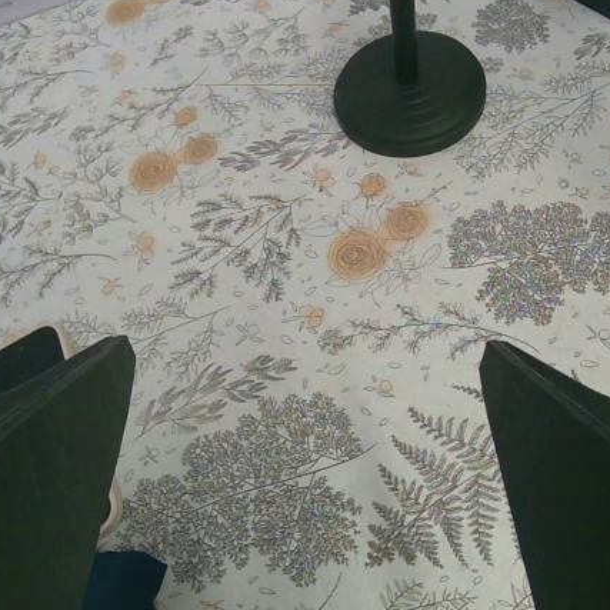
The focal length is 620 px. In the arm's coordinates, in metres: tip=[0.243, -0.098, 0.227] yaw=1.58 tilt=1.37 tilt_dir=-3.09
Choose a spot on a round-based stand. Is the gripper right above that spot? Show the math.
Round-based stand: pixel (406, 120)
Where the gripper would land: (393, 491)
Error right in the picture ≈ 0.023 m
Error up in the picture ≈ 0.248 m
Picture right, in the arm's axes = (cos(yaw), sin(yaw)) = (cos(1.58), sin(1.58)) = (-0.009, 1.000)
Picture up, in the arm's axes = (-sin(yaw), cos(yaw)) = (-1.000, -0.009)
Move = error right * picture right + error up * picture up = 0.023 * (-0.009, 1.000) + 0.248 * (-1.000, -0.009) = (-0.248, 0.021) m
New position = tip + move = (0.243, -0.098) + (-0.248, 0.021) = (-0.005, -0.077) m
Distance to move = sqrt((-0.248)^2 + 0.021^2) = 0.249 m
Lined up (within 0.02 m)? 0.249 >= 0.02, so no
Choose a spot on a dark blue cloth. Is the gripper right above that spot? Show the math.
Dark blue cloth: pixel (125, 573)
Where the gripper would land: (393, 491)
Error right in the picture ≈ -0.137 m
Error up in the picture ≈ -0.043 m
Picture right, in the arm's axes = (cos(yaw), sin(yaw)) = (cos(1.58), sin(1.58)) = (-0.009, 1.000)
Picture up, in the arm's axes = (-sin(yaw), cos(yaw)) = (-1.000, -0.009)
Move = error right * picture right + error up * picture up = -0.137 * (-0.009, 1.000) + (-0.043) * (-1.000, -0.009) = (0.044, -0.137) m
New position = tip + move = (0.243, -0.098) + (0.044, -0.137) = (0.287, -0.235) m
Distance to move = sqrt(0.044^2 + (-0.137)^2) = 0.144 m
Lined up (within 0.02 m)? 0.144 >= 0.02, so no
